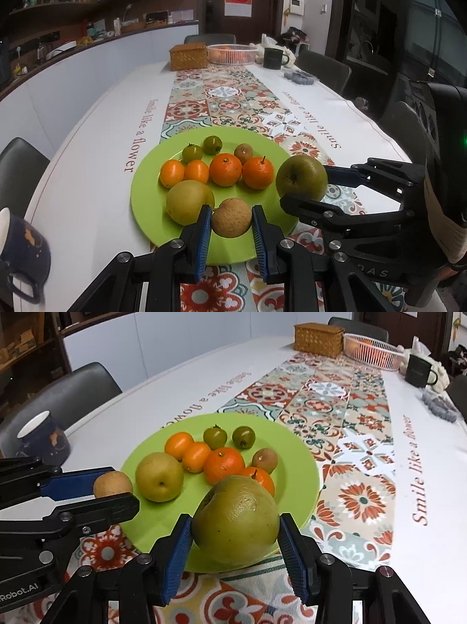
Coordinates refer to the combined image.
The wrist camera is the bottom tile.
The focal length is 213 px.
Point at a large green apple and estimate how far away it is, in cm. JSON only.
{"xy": [237, 518], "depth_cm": 9.4}
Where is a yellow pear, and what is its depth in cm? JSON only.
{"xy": [160, 477], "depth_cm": 18.5}
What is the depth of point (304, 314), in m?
1.36
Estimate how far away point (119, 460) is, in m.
0.27
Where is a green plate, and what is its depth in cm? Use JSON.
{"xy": [301, 472], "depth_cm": 21.1}
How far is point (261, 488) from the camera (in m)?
0.11
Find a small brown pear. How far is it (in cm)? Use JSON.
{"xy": [112, 484], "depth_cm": 11.4}
